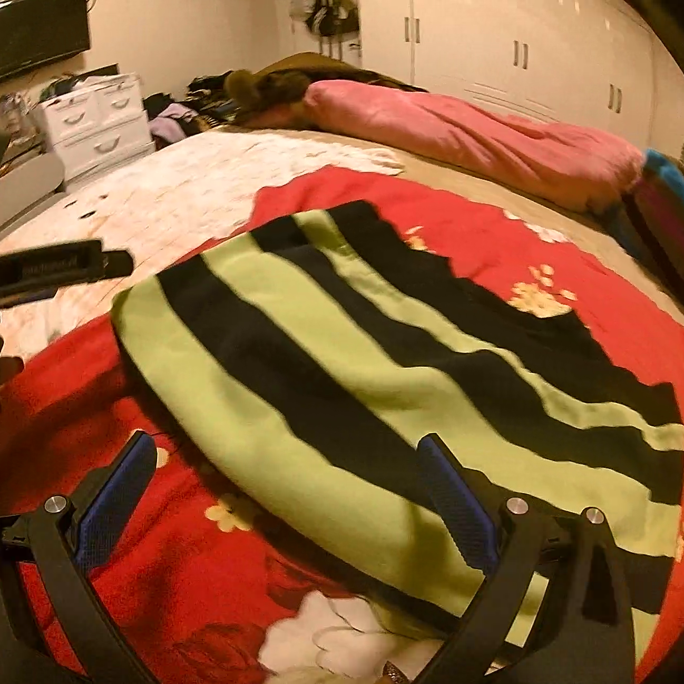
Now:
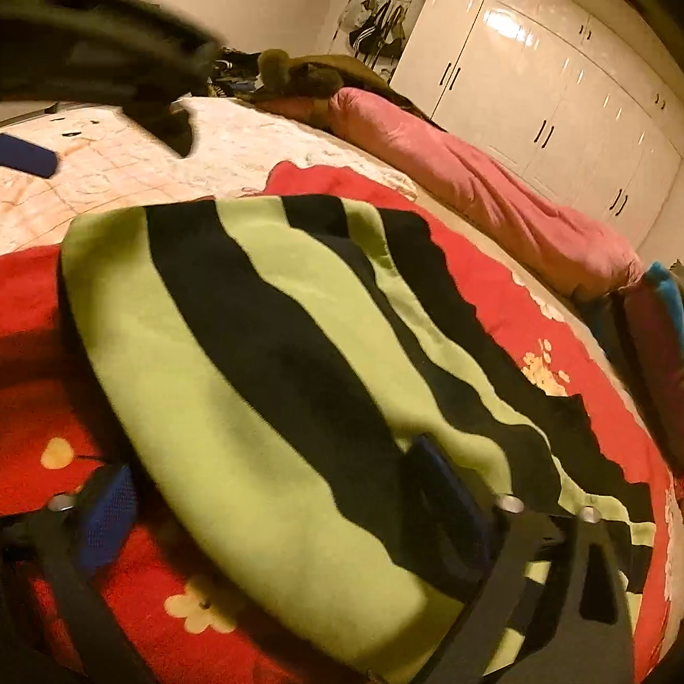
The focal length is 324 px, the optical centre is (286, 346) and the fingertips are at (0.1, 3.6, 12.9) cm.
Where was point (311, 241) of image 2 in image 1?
[273, 258]
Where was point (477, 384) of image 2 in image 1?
[434, 327]
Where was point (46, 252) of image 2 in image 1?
[101, 320]
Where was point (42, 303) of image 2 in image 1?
[107, 352]
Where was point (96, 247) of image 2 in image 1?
[131, 311]
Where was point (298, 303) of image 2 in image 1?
[260, 310]
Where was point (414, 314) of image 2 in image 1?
[372, 285]
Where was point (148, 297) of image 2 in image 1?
[170, 333]
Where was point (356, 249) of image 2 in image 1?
[312, 251]
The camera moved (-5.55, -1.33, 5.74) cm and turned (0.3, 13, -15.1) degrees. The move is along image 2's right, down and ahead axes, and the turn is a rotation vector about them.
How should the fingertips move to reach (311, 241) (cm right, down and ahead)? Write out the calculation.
In image 1: (273, 258)
Lens distortion: small
Corrected for the turn = (273, 258) rotated by (-0.3, -13, 15.1) degrees = (223, 247)
Shift in x = 223 - 311 = -88 px
Pixels from centre = 223 - 286 = -63 px
Depth = (focal length * move right - pixels from centre * move ahead) / shift = (324 * (-5.55) - (-63) * 5.74) / (-88) = (-1798.2 - (-361.62)) / (-88) = -1436.58 / (-88) = 16.3 cm
Right of the camera: about 1.3 cm
Down from the camera: about -5.6 cm
From the fingertips = (right, down, depth) - fingertips = (1.3, -5.6, 16.3) - (0.1, 3.6, 12.9) = (1.2, -9.2, 3.4) cm
Between the fingers? no
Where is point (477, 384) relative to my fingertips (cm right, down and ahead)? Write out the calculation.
In image 1: (434, 327)
Lens distortion: too large to triangulate
Depth: about 15.6 cm
Right of the camera: about 10.6 cm
Down from the camera: about 2.1 cm
From the fingertips = (right, down, depth) - fingertips = (10.6, 2.1, 15.6) - (0.1, 3.6, 12.9) = (10.5, -1.5, 2.7) cm
Between the fingers? no
